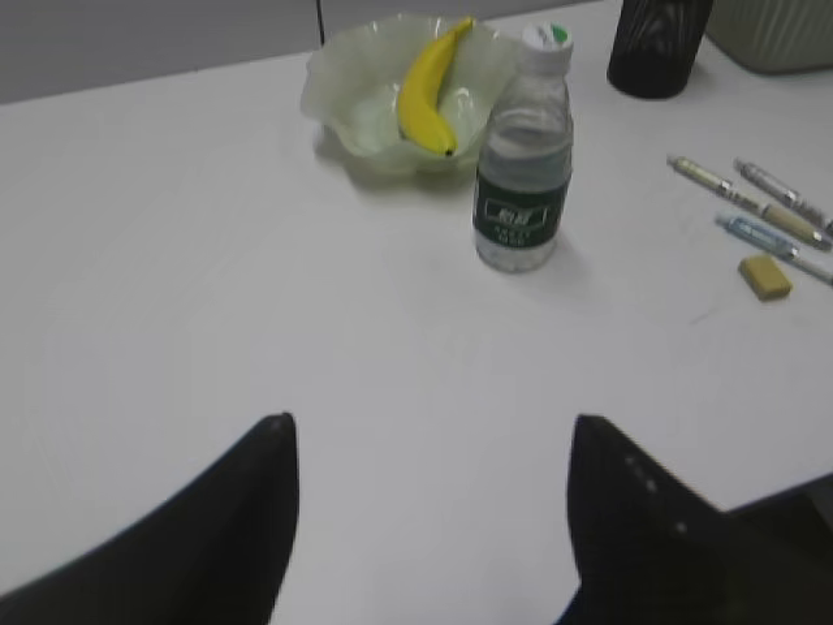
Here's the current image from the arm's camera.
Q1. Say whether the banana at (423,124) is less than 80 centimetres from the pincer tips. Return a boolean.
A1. True

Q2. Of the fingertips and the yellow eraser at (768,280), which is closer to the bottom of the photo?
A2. The fingertips

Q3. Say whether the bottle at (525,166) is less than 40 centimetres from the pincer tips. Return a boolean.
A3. True

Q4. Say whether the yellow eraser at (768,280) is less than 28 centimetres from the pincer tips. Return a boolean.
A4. False

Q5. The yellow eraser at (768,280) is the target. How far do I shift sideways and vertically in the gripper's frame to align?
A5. Right 24.5 centimetres; down 8.6 centimetres

